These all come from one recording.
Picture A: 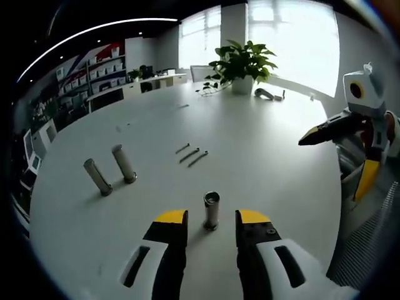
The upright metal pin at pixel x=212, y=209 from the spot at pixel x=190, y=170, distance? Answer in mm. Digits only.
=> 121
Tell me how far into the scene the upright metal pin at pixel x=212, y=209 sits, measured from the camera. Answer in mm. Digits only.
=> 106
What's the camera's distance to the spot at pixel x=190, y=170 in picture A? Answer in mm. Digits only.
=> 221
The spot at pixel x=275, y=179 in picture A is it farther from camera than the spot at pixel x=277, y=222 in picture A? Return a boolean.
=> true
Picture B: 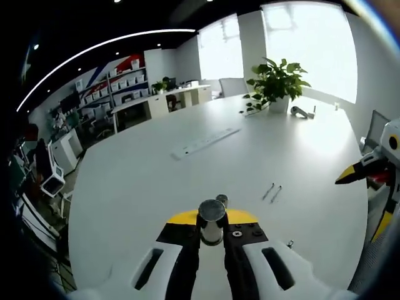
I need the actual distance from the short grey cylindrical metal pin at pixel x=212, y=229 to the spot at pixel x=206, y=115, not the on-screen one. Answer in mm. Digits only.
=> 738
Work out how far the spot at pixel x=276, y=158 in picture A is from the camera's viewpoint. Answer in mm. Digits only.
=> 248
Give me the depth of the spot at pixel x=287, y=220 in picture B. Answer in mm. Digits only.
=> 196
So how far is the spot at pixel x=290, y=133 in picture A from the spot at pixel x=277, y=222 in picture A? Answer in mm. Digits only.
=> 294
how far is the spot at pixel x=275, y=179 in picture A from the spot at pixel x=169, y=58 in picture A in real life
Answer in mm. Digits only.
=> 5048
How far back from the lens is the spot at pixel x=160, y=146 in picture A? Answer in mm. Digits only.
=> 274
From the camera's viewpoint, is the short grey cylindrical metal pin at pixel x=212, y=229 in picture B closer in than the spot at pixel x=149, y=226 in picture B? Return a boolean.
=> true
